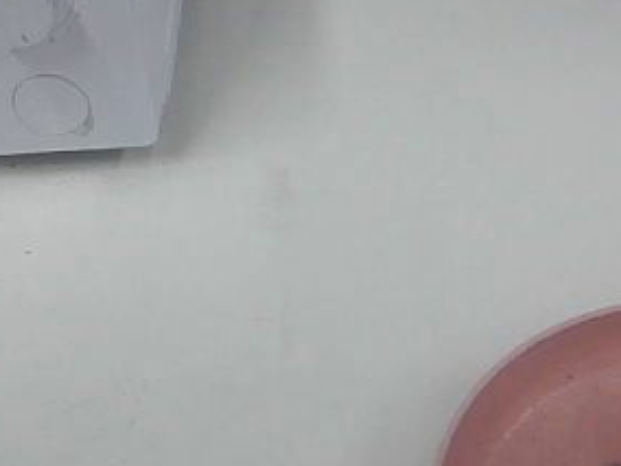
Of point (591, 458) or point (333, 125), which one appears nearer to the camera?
point (591, 458)

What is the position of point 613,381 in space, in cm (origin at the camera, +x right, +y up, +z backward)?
(11.4, -5.6, -41.6)

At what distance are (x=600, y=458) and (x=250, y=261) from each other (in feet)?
0.56

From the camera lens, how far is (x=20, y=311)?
0.47 meters

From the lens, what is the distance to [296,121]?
0.55 metres

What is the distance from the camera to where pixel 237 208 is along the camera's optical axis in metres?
0.51

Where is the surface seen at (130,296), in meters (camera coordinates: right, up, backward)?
(-0.079, -0.028, -0.475)

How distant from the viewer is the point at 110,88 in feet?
1.62

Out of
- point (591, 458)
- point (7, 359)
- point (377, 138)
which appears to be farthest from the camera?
point (377, 138)

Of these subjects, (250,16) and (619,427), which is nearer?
(619,427)

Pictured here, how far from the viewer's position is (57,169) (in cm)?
53.7

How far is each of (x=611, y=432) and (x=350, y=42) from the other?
26.9 cm

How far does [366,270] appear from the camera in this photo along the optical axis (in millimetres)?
477

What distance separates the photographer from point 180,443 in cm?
42.1

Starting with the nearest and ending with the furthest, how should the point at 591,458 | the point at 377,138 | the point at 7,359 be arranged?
the point at 591,458 < the point at 7,359 < the point at 377,138

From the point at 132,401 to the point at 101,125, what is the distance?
14.2 centimetres

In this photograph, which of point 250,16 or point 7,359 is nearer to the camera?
point 7,359

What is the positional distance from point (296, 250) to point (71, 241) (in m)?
0.10

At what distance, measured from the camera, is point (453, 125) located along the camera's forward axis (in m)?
0.54

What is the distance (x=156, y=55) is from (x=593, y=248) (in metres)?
0.22

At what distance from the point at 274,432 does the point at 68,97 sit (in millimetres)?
184

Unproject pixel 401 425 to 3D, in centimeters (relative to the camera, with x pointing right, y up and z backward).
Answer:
(3.5, -7.4, -42.1)

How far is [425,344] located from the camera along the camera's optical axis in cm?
44.7
